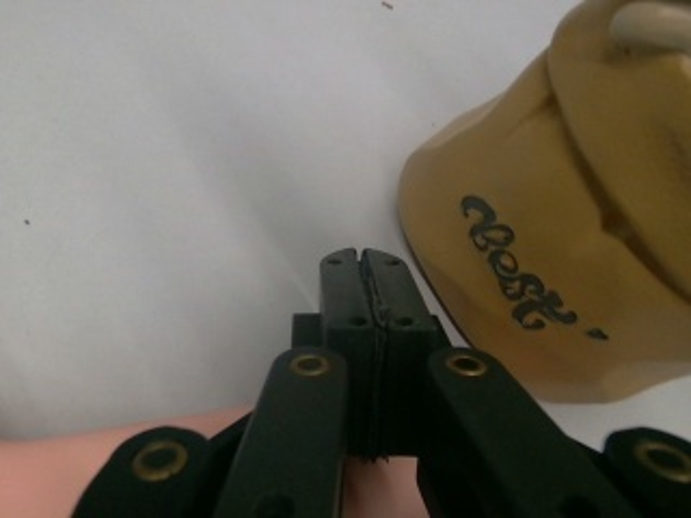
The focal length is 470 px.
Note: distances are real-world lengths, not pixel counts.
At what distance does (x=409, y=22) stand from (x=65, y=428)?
0.561 feet

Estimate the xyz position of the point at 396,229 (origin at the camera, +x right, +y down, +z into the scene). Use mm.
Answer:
(14, -8, 137)

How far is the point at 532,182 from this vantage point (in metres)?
0.090

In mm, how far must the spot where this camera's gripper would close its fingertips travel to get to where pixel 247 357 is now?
30

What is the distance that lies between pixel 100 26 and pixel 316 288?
99 millimetres

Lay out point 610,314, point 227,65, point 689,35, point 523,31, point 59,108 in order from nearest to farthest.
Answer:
point 689,35 → point 610,314 → point 59,108 → point 227,65 → point 523,31

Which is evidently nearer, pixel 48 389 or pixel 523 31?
pixel 48 389

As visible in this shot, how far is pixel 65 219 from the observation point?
0.107 meters

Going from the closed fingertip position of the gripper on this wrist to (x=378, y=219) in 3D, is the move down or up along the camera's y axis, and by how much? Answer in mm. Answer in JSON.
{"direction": "up", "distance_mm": 18}

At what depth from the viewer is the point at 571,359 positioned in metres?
0.102

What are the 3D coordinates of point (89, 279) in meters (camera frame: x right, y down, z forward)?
(-0.058, 0.005, 0.103)

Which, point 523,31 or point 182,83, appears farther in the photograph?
point 523,31

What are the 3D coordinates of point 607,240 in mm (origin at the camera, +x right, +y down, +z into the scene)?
(44, -3, 82)

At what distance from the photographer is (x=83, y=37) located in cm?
12.8

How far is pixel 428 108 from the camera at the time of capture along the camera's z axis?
0.162 meters

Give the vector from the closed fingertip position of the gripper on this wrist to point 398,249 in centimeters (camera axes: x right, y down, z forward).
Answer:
(1.2, -0.9, 2.1)

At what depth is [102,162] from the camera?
11.5 cm

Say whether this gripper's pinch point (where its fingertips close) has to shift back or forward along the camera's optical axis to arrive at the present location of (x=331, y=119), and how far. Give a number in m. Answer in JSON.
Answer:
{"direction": "forward", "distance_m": 0.033}

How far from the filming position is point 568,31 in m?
0.084

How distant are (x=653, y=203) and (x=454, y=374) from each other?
41 mm

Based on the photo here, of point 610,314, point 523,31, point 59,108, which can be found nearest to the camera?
point 610,314

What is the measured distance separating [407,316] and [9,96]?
0.375ft

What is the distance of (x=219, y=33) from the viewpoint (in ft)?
0.476

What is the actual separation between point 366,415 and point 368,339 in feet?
0.043

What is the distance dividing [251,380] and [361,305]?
4.2 cm

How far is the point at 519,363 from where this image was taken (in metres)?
0.113
